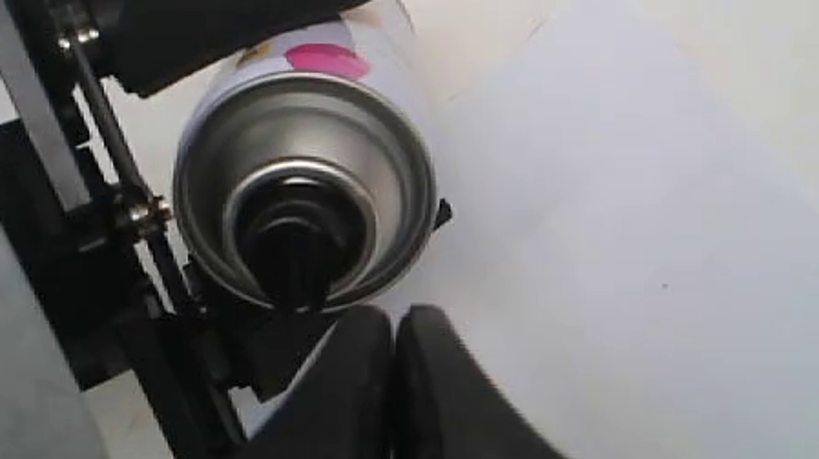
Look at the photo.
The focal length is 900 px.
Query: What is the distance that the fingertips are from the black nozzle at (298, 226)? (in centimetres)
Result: 7.4 cm
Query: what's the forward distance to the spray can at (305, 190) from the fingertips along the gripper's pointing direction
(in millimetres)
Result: 79 mm
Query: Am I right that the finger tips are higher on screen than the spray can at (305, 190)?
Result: no
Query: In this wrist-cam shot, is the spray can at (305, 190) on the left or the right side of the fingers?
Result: left
